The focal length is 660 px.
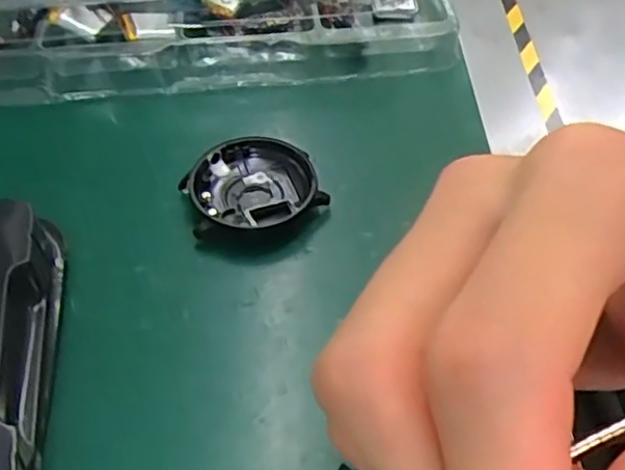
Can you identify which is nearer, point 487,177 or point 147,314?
point 487,177

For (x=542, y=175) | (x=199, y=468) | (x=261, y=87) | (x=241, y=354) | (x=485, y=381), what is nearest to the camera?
(x=485, y=381)

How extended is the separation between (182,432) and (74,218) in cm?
9.5

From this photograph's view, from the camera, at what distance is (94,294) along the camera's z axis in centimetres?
21.6

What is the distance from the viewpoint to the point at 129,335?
8.16 inches

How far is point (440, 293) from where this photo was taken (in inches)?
4.38

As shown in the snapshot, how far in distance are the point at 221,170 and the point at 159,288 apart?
55 mm

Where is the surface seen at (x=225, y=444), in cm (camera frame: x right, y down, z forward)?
(-2.5, 5.9, 18.5)

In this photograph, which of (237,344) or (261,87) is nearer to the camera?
(237,344)

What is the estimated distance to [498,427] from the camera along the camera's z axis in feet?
0.286

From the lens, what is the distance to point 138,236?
235mm

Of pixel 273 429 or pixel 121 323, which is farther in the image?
pixel 121 323

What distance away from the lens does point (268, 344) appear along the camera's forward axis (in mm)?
206

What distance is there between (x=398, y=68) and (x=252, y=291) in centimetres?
13.2

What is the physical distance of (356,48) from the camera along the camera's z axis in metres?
0.298

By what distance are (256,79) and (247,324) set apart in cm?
12.3

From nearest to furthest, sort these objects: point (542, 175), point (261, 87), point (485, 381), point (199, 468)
1. point (485, 381)
2. point (542, 175)
3. point (199, 468)
4. point (261, 87)

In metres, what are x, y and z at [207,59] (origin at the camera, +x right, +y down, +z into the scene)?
(-0.048, -0.080, 0.299)

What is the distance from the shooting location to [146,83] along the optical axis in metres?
0.284

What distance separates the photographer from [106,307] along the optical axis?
0.701 feet

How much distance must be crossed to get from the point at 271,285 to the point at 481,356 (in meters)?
0.137

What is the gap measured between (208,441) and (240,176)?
10.2 cm

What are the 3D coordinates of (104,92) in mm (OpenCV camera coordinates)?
(-89, -61, 281)
